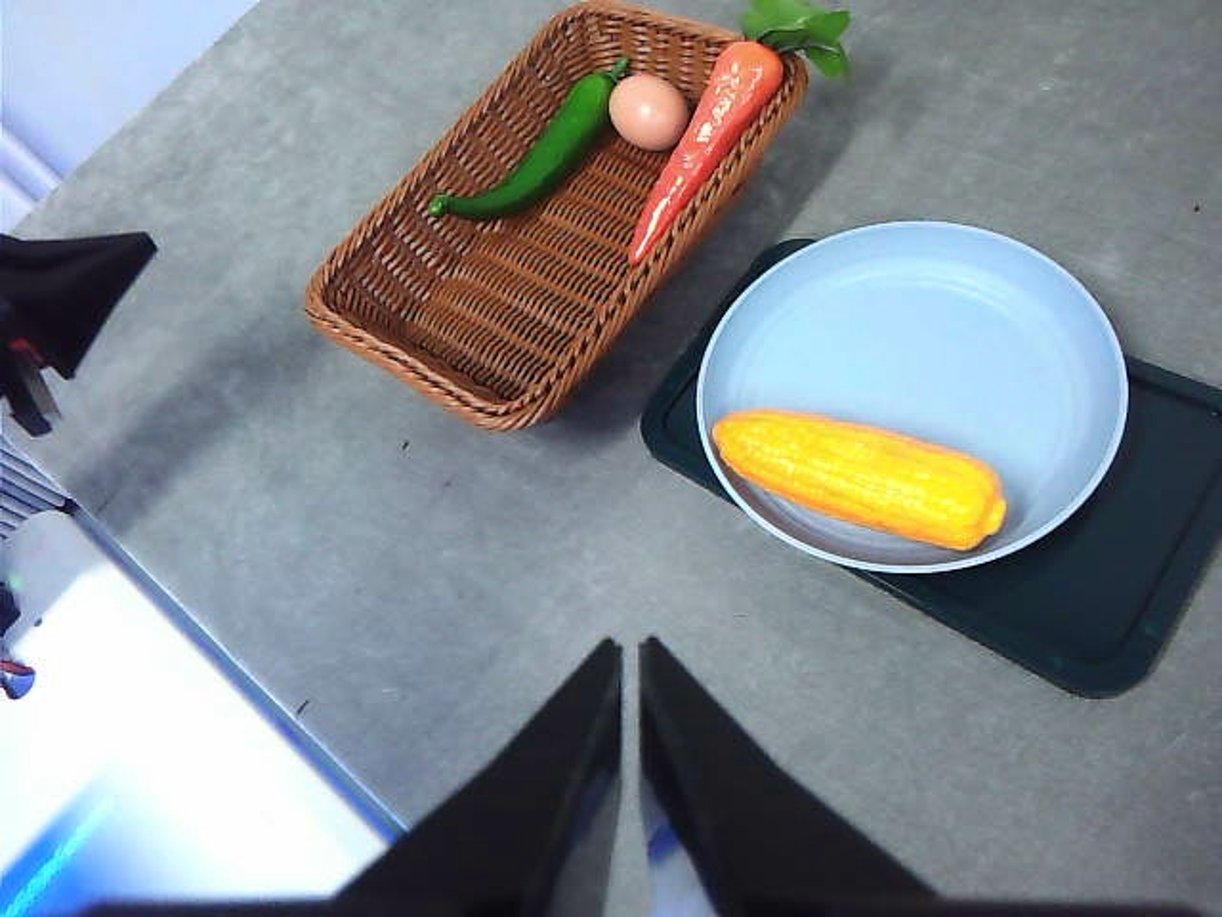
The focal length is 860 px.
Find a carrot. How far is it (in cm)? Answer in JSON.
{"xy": [703, 138], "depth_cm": 48.9}
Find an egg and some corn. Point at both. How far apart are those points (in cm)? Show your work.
Egg: pixel (650, 109), depth ≈ 53.8 cm
Corn: pixel (860, 480), depth ≈ 38.4 cm
Offset across the image ≈ 24.4 cm
Depth offset = 53.8 - 38.4 = 15.4 cm
Total distance = √(offset across the image² + depth offset²) = √(24.4² + 15.4²) = 28.9 cm
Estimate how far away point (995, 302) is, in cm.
45.0
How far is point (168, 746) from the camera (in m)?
0.46
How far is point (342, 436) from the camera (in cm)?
53.8
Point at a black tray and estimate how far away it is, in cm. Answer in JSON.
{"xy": [1127, 593], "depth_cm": 37.6}
